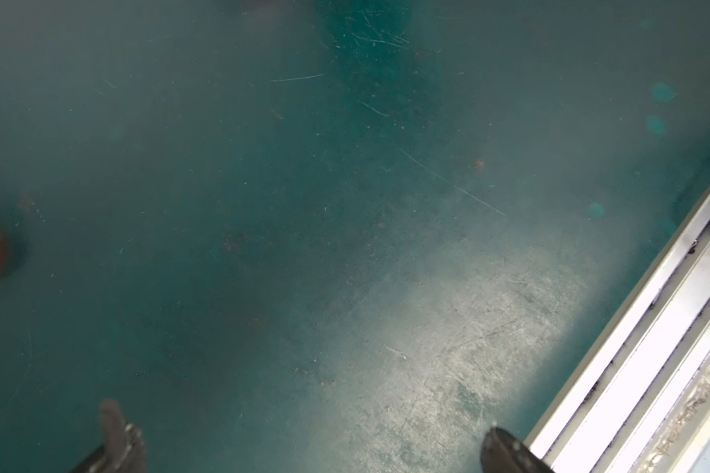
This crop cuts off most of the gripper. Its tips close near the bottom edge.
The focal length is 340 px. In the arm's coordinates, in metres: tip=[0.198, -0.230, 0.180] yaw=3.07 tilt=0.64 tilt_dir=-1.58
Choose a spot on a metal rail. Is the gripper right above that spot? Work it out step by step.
Metal rail: pixel (676, 380)
Going straight down, the gripper lands at: (326, 363)
Error right in the picture ~ 0.254 m
Error up in the picture ~ -0.012 m
Picture right, in the arm's axes = (cos(yaw), sin(yaw)) = (cos(3.07), sin(3.07)) = (-0.997, 0.072)
Picture up, in the arm's axes = (-sin(yaw), cos(yaw)) = (-0.072, -0.997)
Move = error right * picture right + error up * picture up = 0.254 * (-0.997, 0.072) + (-0.012) * (-0.072, -0.997) = (-0.252, 0.030) m
Goal = tip + move = (0.198, -0.230) + (-0.252, 0.030) = (-0.054, -0.200) m
Distance to move = sqrt((-0.252)**2 + 0.030**2) = 0.254 m
Lined up (within 0.02 m)? 0.254 >= 0.02, so no
